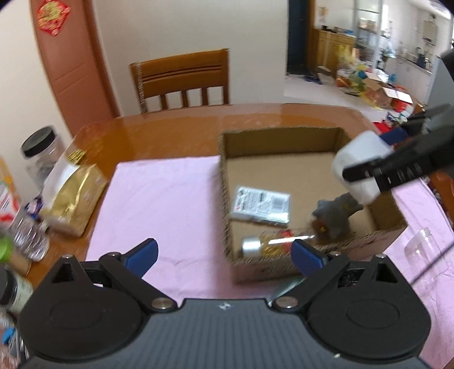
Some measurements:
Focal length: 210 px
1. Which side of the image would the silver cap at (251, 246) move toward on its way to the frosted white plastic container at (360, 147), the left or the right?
Right.
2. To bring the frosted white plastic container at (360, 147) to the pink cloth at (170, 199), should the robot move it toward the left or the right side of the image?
Left.
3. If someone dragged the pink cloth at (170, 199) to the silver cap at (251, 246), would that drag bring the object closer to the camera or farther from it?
Closer.
